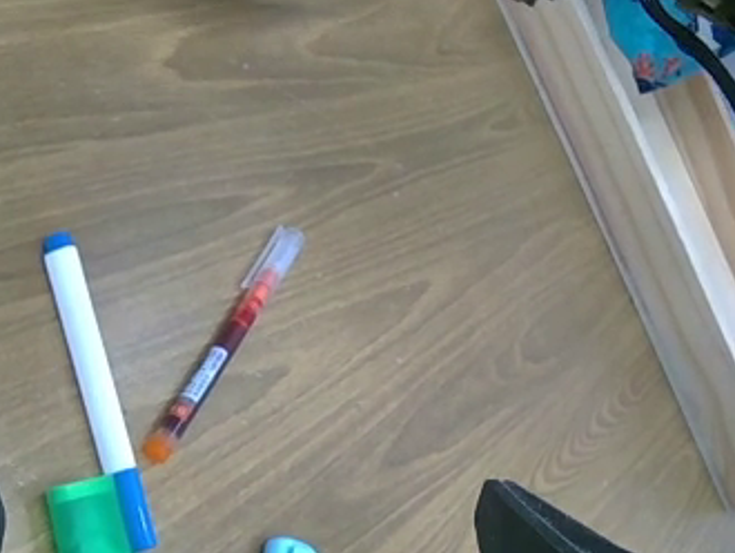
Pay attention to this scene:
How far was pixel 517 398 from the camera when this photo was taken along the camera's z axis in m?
0.536

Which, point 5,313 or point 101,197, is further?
point 101,197

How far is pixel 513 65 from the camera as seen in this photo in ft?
2.253

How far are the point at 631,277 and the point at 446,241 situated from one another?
0.742 feet

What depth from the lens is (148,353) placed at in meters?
0.345

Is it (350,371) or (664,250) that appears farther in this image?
(664,250)

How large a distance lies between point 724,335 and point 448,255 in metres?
0.261

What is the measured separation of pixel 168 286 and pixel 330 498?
12.1 centimetres

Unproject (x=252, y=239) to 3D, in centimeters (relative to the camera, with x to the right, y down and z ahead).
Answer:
(-5.5, -1.7, 41.4)

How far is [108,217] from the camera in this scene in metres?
0.356

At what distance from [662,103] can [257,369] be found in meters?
0.608

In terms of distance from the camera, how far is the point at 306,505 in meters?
0.379

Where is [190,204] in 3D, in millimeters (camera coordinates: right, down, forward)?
(-80, -32, 393)

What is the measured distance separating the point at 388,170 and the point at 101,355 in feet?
0.805

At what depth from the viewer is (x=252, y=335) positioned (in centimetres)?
39.2

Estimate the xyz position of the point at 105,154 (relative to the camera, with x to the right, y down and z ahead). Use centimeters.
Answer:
(-11.0, -5.1, 36.7)

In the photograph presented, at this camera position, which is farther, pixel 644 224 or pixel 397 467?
pixel 644 224

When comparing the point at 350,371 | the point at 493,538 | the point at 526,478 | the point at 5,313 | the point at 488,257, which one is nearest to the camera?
the point at 493,538

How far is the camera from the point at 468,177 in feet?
1.908

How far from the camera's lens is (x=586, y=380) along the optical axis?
1.992ft

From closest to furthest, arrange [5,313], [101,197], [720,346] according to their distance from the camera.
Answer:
[5,313]
[101,197]
[720,346]

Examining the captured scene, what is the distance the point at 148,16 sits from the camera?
0.416m

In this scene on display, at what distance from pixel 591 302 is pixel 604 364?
0.155ft
